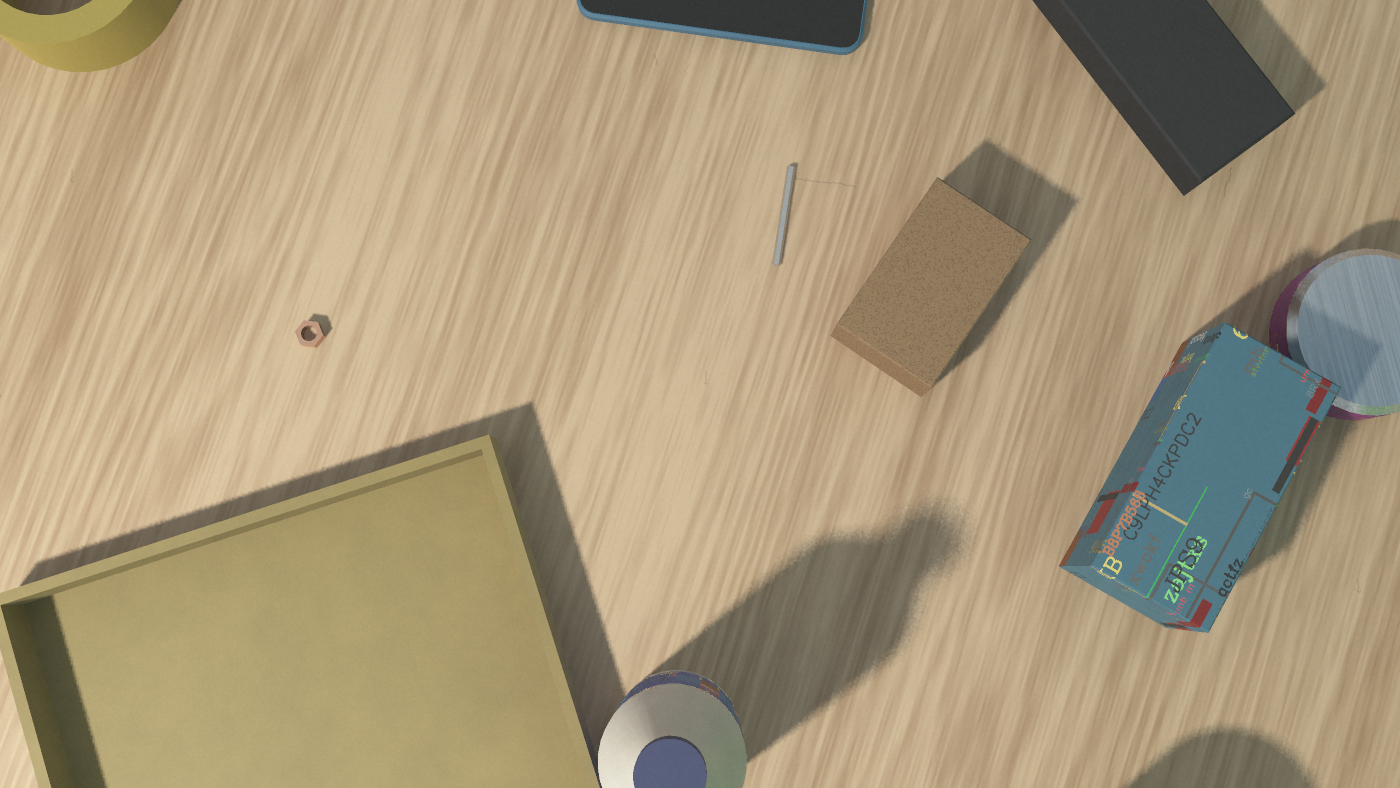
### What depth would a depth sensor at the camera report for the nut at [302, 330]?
0.860 meters

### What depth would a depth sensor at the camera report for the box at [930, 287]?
0.824 meters

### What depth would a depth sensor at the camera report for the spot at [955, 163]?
0.874 meters

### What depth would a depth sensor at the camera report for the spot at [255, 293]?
0.867 meters

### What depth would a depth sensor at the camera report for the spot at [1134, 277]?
0.867 meters

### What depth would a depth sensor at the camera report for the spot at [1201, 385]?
0.787 meters

